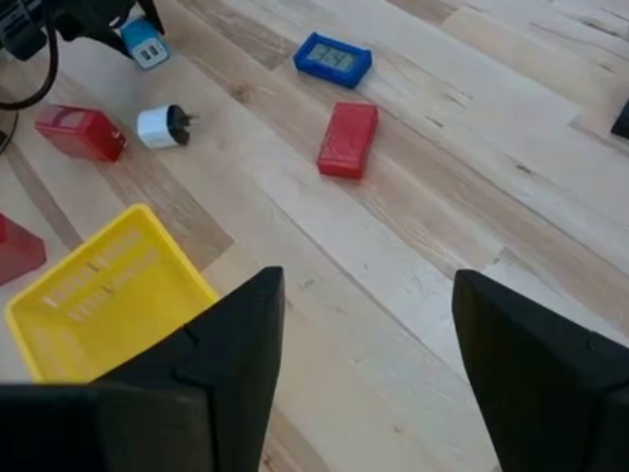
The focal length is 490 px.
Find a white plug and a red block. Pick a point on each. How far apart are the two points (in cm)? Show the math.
White plug: pixel (160, 126), depth ~ 40.9 cm
Red block: pixel (81, 132), depth ~ 40.2 cm
Difference across the image ~ 6.4 cm
Depth difference = 40.9 - 40.2 = 0.7 cm
Total distance = sqrt(difference across the image**2 + depth difference**2) = sqrt(6.4**2 + 0.7**2) = 6.4 cm
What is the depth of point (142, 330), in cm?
35.0
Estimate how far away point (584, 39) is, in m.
0.407
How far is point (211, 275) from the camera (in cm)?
36.5
